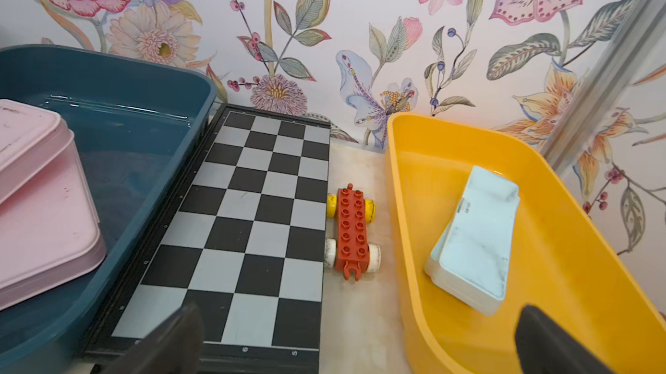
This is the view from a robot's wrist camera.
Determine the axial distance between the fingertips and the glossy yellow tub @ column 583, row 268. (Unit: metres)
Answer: approx. 0.217 m
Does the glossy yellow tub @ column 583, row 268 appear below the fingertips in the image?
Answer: no
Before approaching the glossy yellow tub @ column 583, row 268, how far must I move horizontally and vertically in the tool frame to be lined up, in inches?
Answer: right: 10.2 in, then down: 7.9 in
